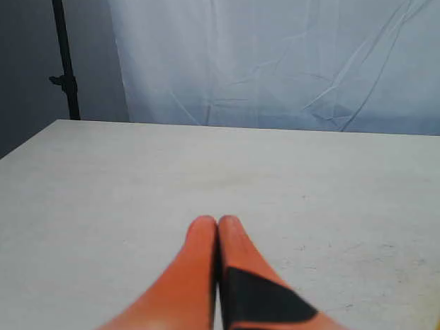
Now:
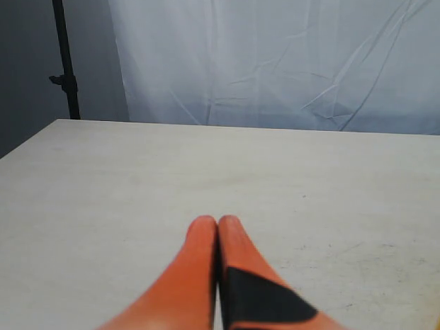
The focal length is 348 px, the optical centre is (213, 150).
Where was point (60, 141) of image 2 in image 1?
[60, 142]
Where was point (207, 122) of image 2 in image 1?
[206, 123]
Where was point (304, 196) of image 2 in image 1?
[304, 197]
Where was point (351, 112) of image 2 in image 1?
[351, 114]
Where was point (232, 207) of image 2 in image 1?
[232, 208]
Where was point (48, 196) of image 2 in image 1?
[48, 196]
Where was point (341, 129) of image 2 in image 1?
[341, 130]
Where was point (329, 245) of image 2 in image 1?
[329, 245]
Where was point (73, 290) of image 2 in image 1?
[72, 290]
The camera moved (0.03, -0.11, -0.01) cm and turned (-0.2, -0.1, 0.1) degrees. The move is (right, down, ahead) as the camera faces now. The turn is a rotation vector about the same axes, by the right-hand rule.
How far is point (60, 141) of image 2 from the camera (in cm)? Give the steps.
Match in image 1: (60, 142)
Lens distortion: small
Without the rotation = (60, 142) rotated by (0.2, 0.1, -0.1) degrees = (61, 141)
Parallax in x = 61 − 60 = 1 px, too small to triangulate
Depth ≈ 62.6 cm
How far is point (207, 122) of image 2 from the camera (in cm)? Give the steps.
Match in image 1: (206, 123)
Lens distortion: small
Without the rotation = (206, 123) rotated by (0.2, 0.1, -0.1) degrees = (207, 122)
Parallax in x = 207 − 207 = 0 px, too small to triangulate
Depth ≈ 77.2 cm
